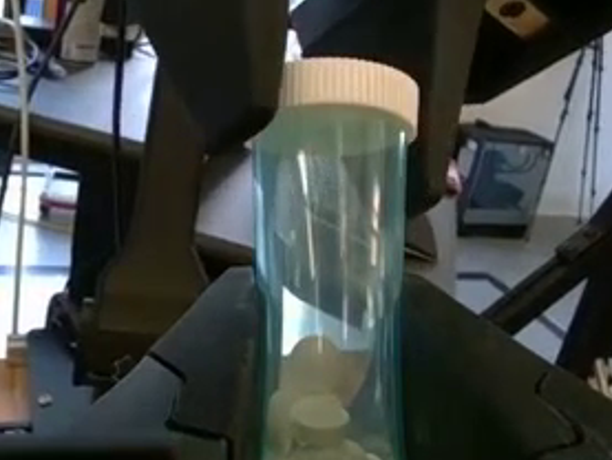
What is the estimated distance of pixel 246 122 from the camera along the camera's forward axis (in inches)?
4.18

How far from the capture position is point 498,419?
0.211 ft

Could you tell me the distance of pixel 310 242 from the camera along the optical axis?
0.338 feet

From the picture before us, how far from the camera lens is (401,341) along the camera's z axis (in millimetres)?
88

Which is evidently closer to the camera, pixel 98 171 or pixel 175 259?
pixel 175 259

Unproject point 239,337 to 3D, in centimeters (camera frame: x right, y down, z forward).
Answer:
(-0.7, 1.2, 7.9)

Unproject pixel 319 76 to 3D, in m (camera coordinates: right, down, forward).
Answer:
(0.002, -0.023, 0.105)

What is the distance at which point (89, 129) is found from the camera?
26.44 inches

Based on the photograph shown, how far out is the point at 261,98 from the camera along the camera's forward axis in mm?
105

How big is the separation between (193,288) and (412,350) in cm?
37.7

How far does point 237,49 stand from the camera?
108mm

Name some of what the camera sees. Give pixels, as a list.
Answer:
- clear greenish bottle (330, 323)

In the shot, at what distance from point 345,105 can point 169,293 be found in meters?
0.36

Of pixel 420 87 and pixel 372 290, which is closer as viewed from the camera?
pixel 372 290

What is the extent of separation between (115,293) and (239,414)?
1.259 ft

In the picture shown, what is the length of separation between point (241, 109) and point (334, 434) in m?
0.05

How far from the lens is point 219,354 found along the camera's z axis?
74 millimetres

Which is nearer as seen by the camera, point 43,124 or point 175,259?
point 175,259
